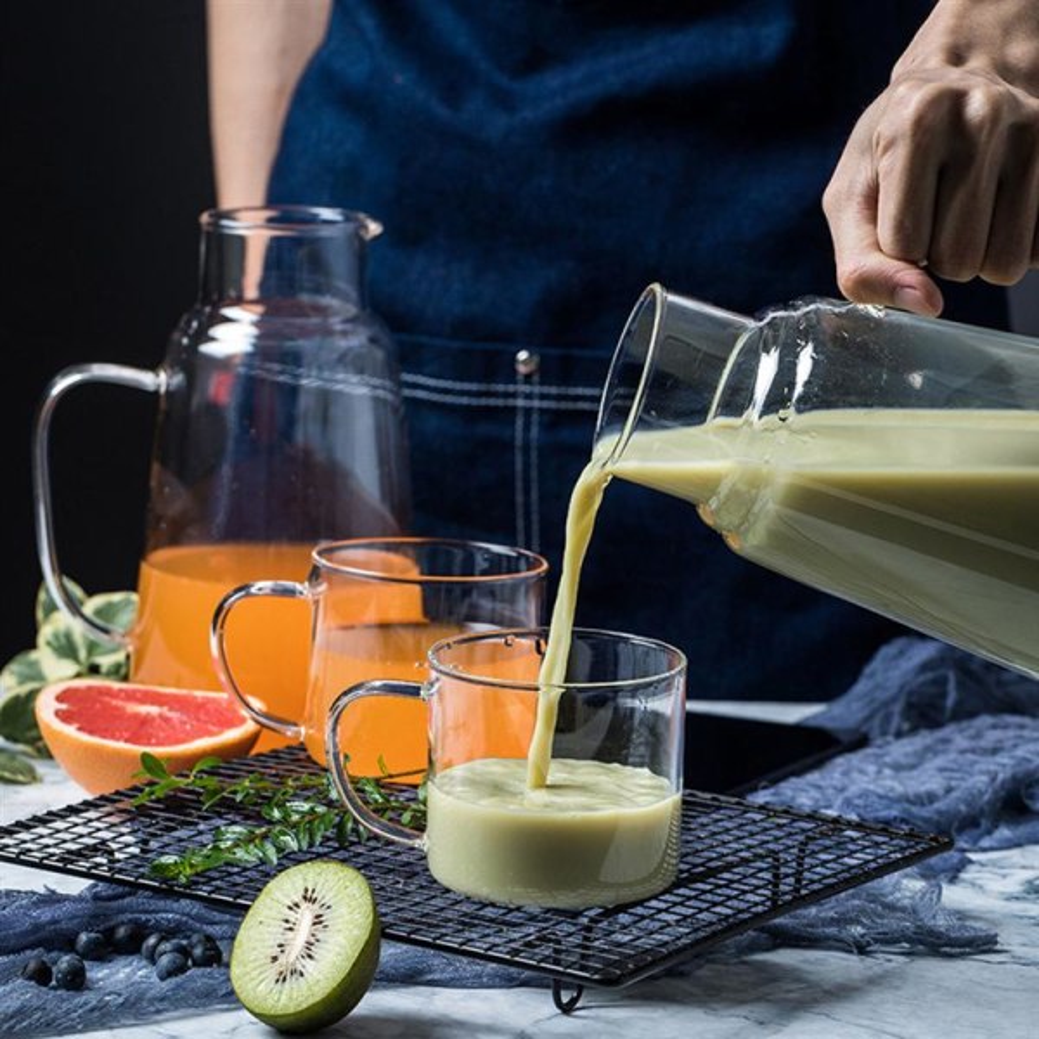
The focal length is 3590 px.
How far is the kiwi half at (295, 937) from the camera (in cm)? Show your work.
Edge pixels: (305, 862), (304, 1033)
Actual size: about 5.7 cm
Size in pixels = sqrt((305 - 304)^2 + (1033 - 862)^2) = 171 px
Depth = focal length * actual size / size in pixels = 3590 * 5.7 / 171 = 119.7 cm
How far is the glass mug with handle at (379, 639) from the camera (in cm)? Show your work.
Edge pixels: (211, 624), (540, 624)
Actual size: about 12.9 cm
Size in pixels = 540 - 211 = 329 px
Depth = focal length * actual size / size in pixels = 3590 * 12.9 / 329 = 140.8 cm
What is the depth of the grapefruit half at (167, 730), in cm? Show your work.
Edge pixels: (48, 752), (231, 698)
Actual size: about 7.7 cm
Size in pixels = sqrt((231 - 48)^2 + (752 - 698)^2) = 191 px
Depth = focal length * actual size / size in pixels = 3590 * 7.7 / 191 = 144.7 cm
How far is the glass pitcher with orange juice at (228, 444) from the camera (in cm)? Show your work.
Edge pixels: (286, 208), (286, 720)
Actual size: about 21.8 cm
Size in pixels = 720 - 208 = 512 px
Depth = focal length * actual size / size in pixels = 3590 * 21.8 / 512 = 152.9 cm
